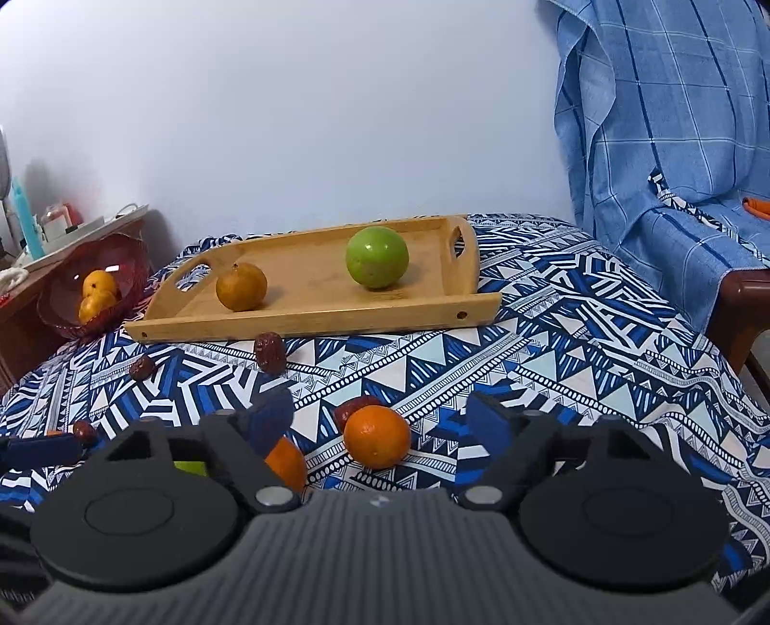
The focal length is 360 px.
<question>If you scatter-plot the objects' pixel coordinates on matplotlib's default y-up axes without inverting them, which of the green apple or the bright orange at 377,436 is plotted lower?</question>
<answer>The green apple.</answer>
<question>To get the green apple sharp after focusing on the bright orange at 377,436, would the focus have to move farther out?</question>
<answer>Yes.</answer>
